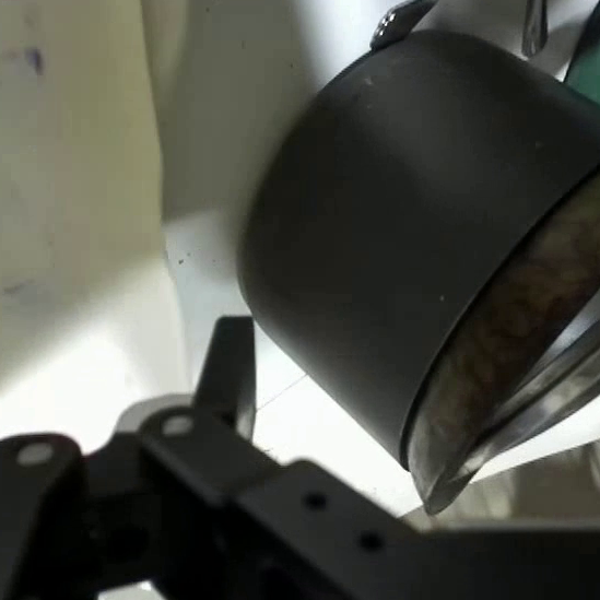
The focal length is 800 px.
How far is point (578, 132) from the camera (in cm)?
29.9
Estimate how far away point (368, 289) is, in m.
0.317
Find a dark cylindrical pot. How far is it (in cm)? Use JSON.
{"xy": [445, 141], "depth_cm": 31.4}
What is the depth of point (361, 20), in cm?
33.4
